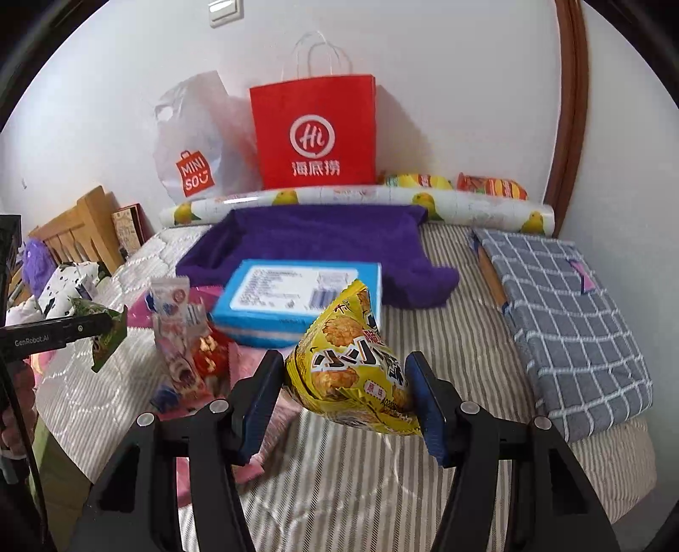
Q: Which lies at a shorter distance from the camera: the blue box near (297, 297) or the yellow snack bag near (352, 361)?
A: The yellow snack bag
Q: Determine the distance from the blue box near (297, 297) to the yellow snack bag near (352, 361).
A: 153 millimeters
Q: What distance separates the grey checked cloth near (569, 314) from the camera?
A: 241 millimeters
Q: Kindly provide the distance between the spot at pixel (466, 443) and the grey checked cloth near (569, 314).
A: 310 millimeters
